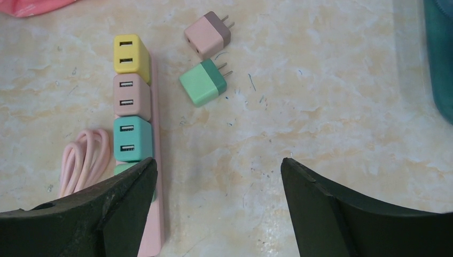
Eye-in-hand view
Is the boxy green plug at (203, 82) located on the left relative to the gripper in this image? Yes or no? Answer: Yes.
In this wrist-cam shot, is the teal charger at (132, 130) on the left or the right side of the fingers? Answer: From what I can see, left.
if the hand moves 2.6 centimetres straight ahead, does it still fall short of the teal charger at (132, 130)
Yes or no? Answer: Yes.
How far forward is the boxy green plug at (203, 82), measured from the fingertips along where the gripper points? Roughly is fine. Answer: Roughly 13 centimetres ahead of the tips.
